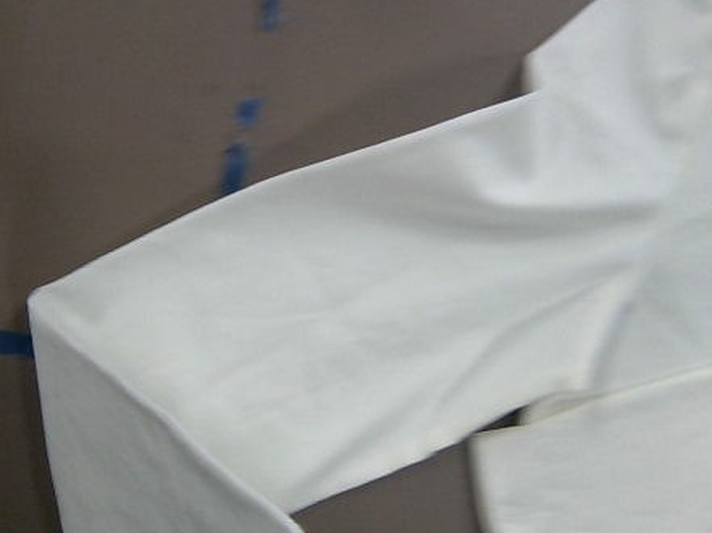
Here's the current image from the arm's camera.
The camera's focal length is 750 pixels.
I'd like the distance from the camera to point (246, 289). 32.0 centimeters or so.
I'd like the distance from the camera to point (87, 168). 30.5 centimeters or so.
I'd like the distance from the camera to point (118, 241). 30.9 centimeters or so.
